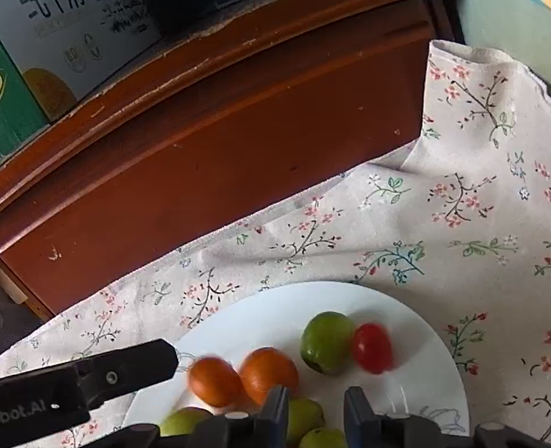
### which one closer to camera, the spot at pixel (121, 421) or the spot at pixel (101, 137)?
Between the spot at pixel (101, 137) and the spot at pixel (121, 421), the nearer to the camera turns out to be the spot at pixel (121, 421).

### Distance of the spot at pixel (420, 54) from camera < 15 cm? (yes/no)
no

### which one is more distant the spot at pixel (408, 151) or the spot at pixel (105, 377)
Comparing how far the spot at pixel (408, 151) and the spot at pixel (105, 377) are from the camera, the farther is the spot at pixel (408, 151).

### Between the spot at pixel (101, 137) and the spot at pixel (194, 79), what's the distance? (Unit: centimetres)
In the real scene, the spot at pixel (101, 137) and the spot at pixel (194, 79) are separated by 8.8 cm, point to point.

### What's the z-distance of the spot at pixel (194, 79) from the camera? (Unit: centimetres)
The distance between the lens and the spot at pixel (194, 79) is 28.2 cm.

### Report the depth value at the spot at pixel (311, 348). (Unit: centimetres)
The distance from the camera to the spot at pixel (311, 348) is 21.4 cm.

